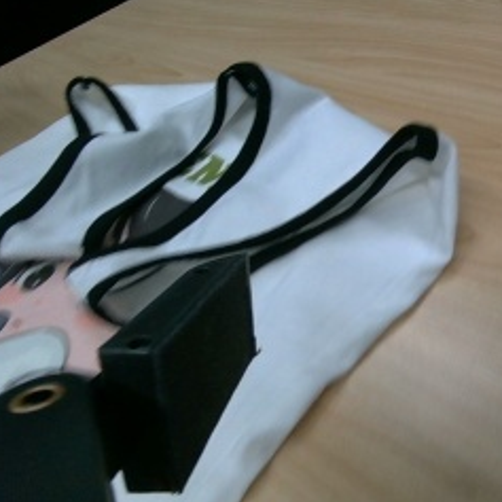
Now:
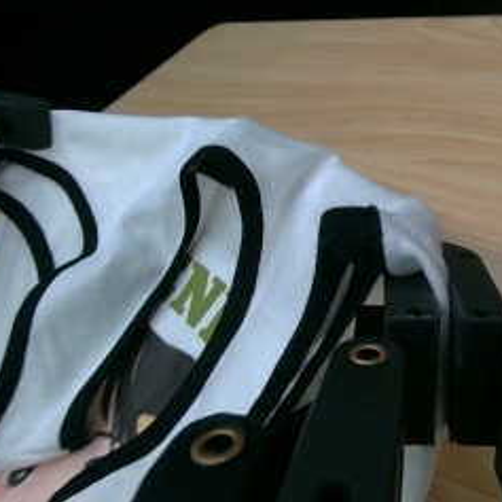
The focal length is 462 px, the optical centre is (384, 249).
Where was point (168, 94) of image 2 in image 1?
[152, 19]
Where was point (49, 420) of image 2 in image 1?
[73, 227]
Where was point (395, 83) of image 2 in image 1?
[367, 24]
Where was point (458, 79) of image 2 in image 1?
[419, 24]
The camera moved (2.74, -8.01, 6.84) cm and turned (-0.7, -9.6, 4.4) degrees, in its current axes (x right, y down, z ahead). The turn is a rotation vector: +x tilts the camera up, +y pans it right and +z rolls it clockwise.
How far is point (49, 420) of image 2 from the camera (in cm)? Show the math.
Match in image 1: (73, 227)
Lens distortion: small
Corrected for the turn = (73, 227) rotated by (0.7, 9.6, -4.4) degrees = (174, 243)
Disparity in y = 243 - 420 = -177 px
Pixels from centre = 243 - 249 = -6 px
Depth = (focal length * move down - pixels from centre * move ahead) / disparity = (462 * (-8.01) - (-6) * 6.84) / (-177) = (-3700.62 - (-41.04)) / (-177) = -3659.58 / (-177) = 20.7 cm
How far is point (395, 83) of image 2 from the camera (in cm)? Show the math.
Match in image 1: (367, 24)
Lens distortion: small
Corrected for the turn = (367, 24) rotated by (0.7, 9.6, -4.4) degrees = (427, 15)
Disparity in y = 15 - 83 = -68 px
Pixels from centre = 15 - 249 = -234 px
Depth = (focal length * move down - pixels from centre * move ahead) / disparity = (462 * (-8.01) - (-234) * 6.84) / (-68) = (-3700.62 - (-1600.56)) / (-68) = -2100.06 / (-68) = 30.9 cm
